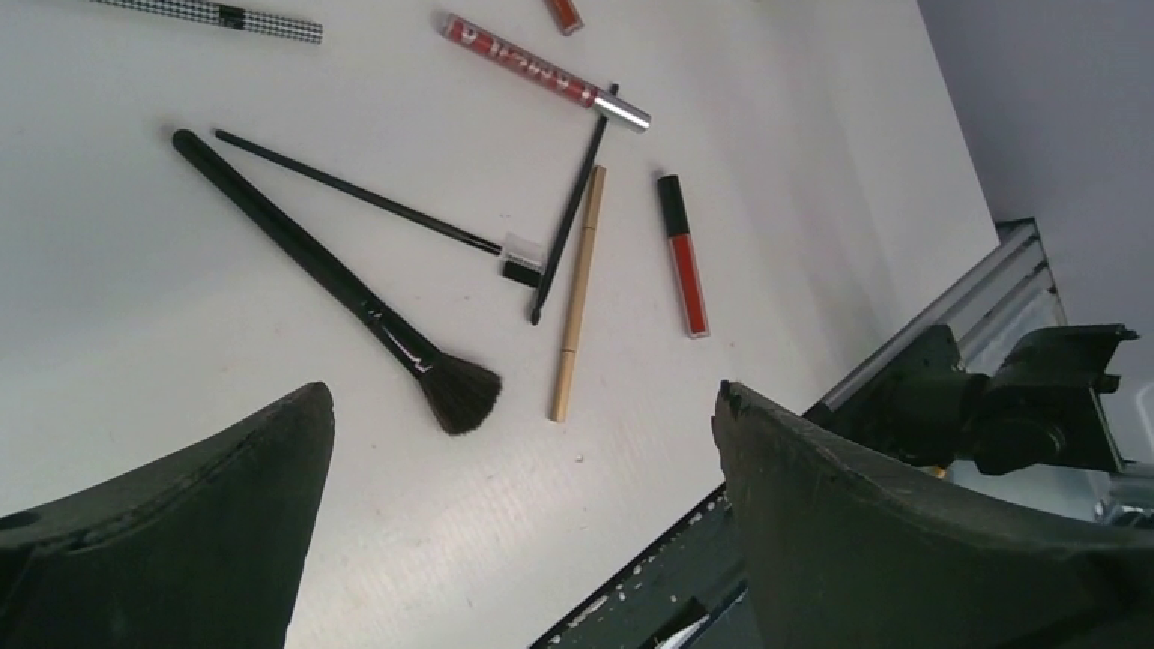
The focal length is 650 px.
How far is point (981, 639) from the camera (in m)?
0.062
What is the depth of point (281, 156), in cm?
30.1
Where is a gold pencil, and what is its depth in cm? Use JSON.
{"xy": [598, 170], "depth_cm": 38.6}
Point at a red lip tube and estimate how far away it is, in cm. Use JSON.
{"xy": [669, 185], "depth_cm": 40.8}
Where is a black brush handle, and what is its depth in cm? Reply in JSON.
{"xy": [416, 353], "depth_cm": 31.8}
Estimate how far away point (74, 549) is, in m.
0.064
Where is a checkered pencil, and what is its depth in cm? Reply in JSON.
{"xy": [205, 9], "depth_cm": 28.8}
